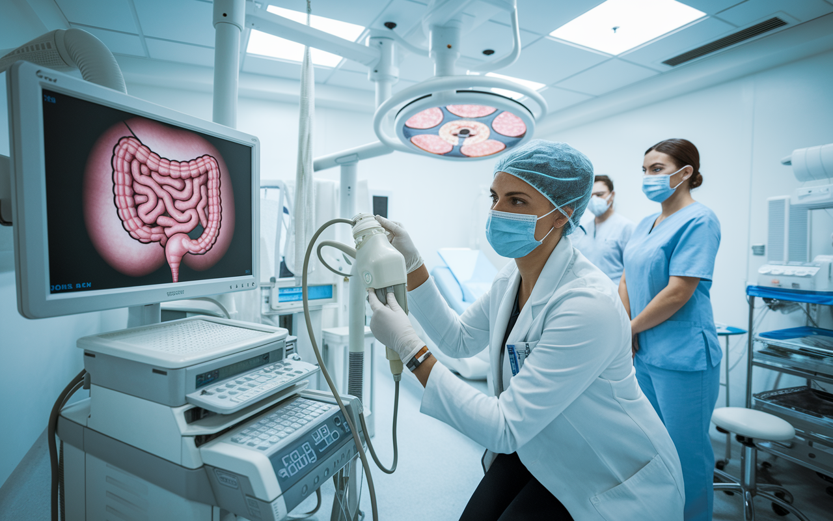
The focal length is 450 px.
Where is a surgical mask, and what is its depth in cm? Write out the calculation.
Location: (514, 232)
Endpoints: (485, 235), (568, 217)
Span in the image = √((568 - 485)² + (235 - 217)²) = 85 px
Real span ≈ 17.8 cm
Depth = focal length · real span / span in the image = 450 · 17.8 / 85 = 94.2 cm
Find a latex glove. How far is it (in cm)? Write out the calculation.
Location: (393, 327)
Endpoints: (369, 290), (412, 357)
Span in the image = √((412 - 369)² + (357 - 290)²) = 80 px
Real span ≈ 14.1 cm
Depth = focal length · real span / span in the image = 450 · 14.1 / 80 = 79.3 cm
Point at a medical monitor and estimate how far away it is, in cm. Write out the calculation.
Location: (124, 199)
Endpoints: (12, 146), (256, 262)
Span in the image = √((256 - 12)² + (262 - 146)²) = 270 px
Real span ≈ 43.6 cm
Depth = focal length · real span / span in the image = 450 · 43.6 / 270 = 72.7 cm
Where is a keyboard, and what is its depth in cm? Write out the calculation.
Location: (250, 386)
Endpoints: (189, 402), (315, 366)
Span in the image = √((315 - 189)² + (402 - 366)²) = 131 px
Real span ≈ 20.7 cm
Depth = focal length · real span / span in the image = 450 · 20.7 / 131 = 71.1 cm
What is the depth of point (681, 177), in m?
1.376
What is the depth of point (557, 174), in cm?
92.0
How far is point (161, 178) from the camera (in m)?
0.782
